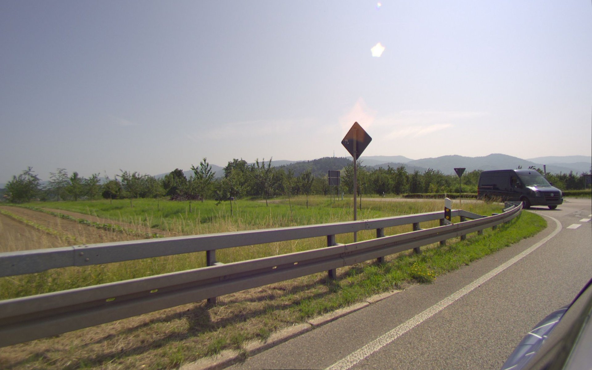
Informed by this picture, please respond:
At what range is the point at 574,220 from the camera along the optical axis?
1239 centimetres

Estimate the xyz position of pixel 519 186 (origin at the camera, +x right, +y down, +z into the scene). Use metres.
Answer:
(15.04, 0.29, 20.23)

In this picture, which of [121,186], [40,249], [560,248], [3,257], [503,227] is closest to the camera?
[560,248]

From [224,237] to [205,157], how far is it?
28999 mm

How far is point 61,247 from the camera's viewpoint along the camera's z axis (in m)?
12.9

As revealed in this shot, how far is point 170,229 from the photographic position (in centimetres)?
1865

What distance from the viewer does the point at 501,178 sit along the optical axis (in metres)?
21.8

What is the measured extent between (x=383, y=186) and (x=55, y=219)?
1829 inches

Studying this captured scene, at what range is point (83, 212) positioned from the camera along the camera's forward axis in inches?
1171

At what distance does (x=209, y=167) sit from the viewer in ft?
139

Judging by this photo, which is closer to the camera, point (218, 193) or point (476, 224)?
point (476, 224)

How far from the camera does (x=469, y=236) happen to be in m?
8.07

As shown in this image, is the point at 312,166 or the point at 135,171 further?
the point at 135,171

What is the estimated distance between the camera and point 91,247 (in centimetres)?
1291

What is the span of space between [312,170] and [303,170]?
2.93ft

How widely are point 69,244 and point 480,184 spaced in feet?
88.6

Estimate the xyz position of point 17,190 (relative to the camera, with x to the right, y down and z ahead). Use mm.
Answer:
(-59322, 1928, 66147)

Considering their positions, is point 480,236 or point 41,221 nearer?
point 480,236

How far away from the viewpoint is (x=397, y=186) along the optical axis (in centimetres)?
6062

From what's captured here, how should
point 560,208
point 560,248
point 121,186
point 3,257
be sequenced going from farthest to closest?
point 121,186 > point 560,208 > point 3,257 > point 560,248

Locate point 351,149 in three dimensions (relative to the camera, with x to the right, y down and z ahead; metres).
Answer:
(1.33, -0.68, 6.82)

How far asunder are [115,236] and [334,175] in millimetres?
26157

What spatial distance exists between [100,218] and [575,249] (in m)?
27.9
